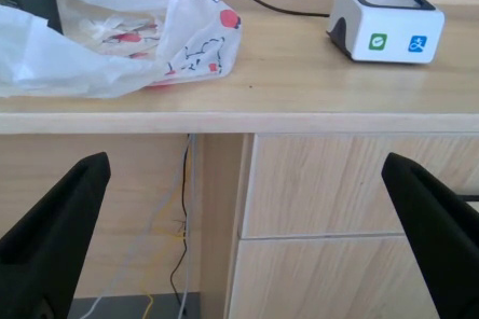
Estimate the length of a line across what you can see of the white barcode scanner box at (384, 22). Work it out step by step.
Actual size: about 12.5 cm
Endpoints: (329, 20), (443, 26)
Size in pixels = sqrt((443 - 329)^2 + (26 - 20)^2) = 114 px
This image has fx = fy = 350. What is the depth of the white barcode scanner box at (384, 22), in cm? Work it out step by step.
Depth = focal length * actual size / size in pixels = 350 * 12.5 / 114 = 38.4 cm
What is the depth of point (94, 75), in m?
0.231
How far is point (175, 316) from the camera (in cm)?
110.3
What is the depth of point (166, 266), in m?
1.090
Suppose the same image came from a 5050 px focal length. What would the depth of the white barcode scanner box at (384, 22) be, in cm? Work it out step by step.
Depth = focal length * actual size / size in pixels = 5050 * 12.5 / 114 = 553.7 cm
